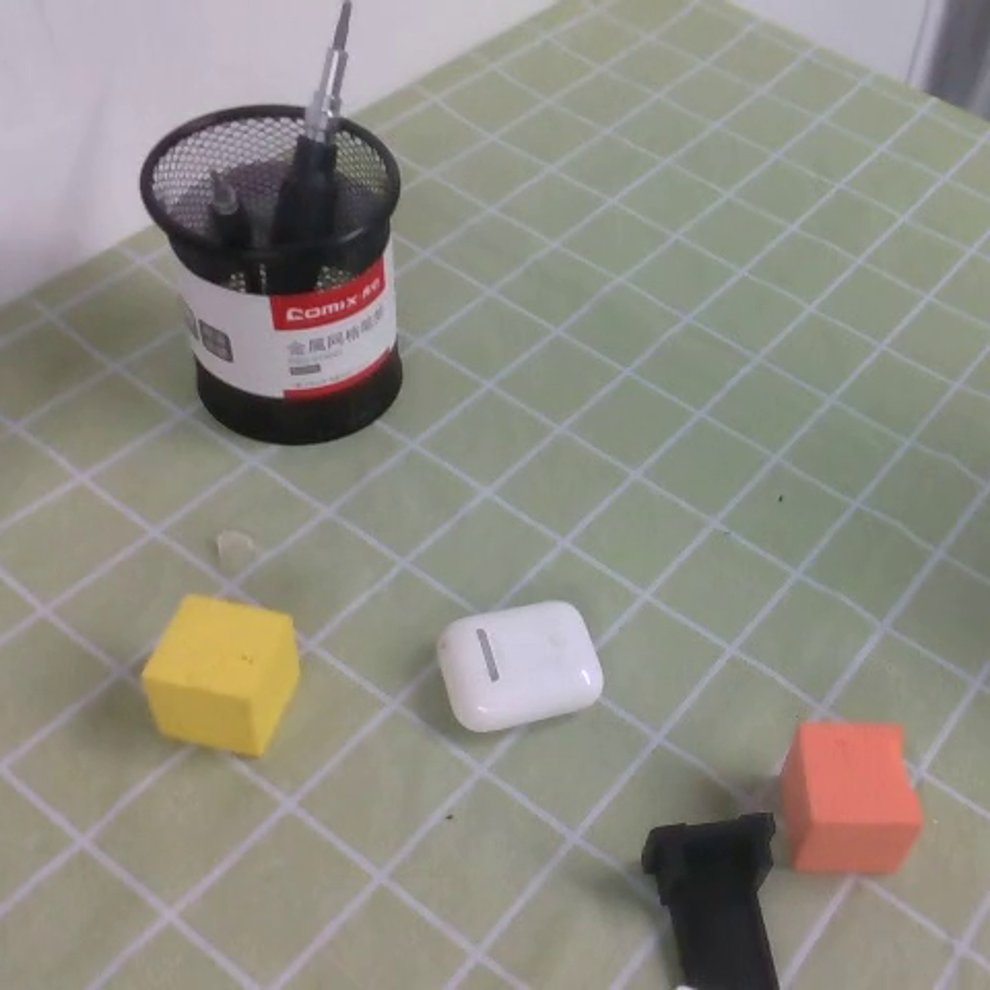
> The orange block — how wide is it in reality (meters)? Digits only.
0.048
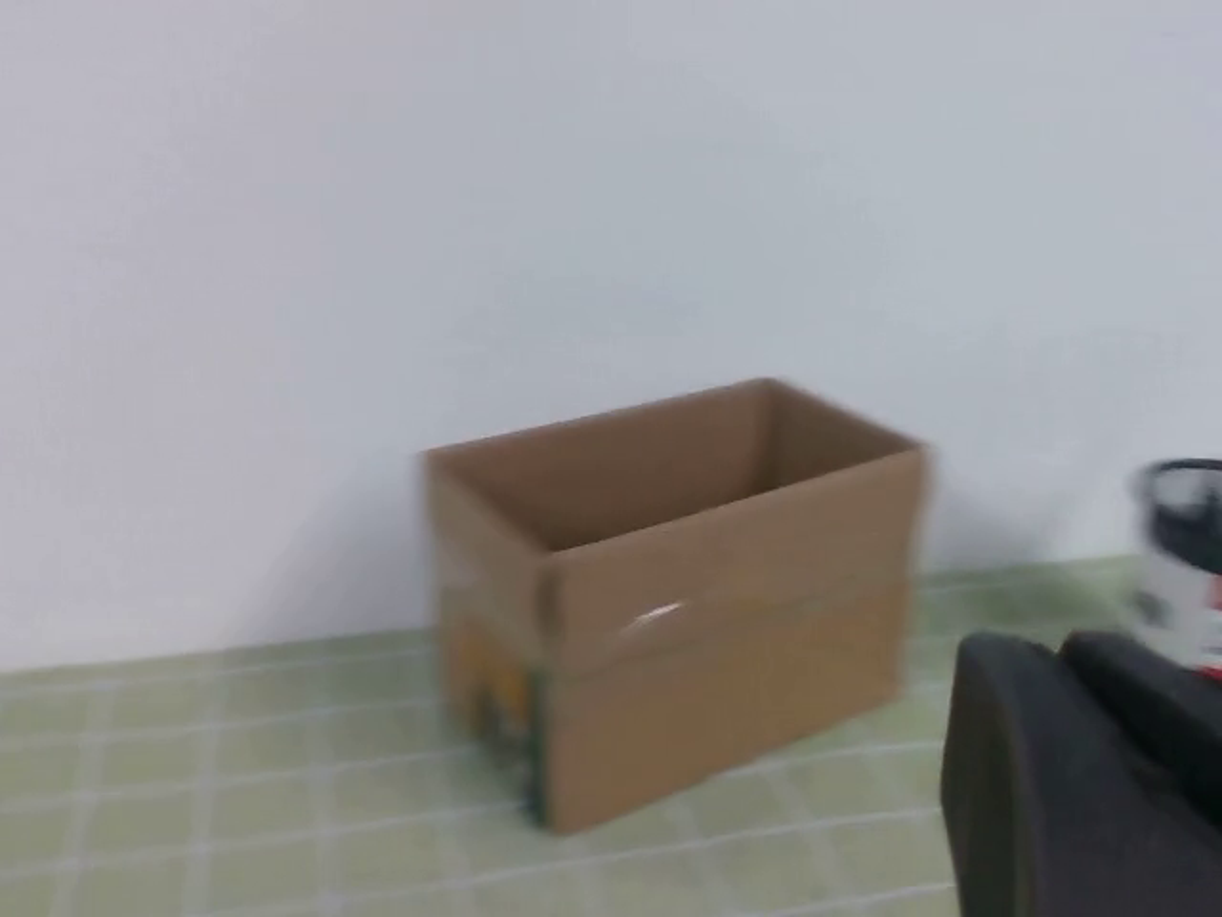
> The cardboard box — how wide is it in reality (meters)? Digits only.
0.220
